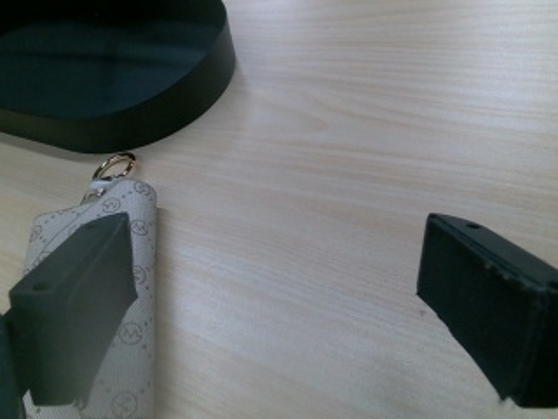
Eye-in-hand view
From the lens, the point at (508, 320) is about 73 mm away.
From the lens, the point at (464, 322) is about 86 mm away.
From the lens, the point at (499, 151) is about 194 mm away.
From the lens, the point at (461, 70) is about 229 mm away.
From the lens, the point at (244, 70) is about 259 mm away.
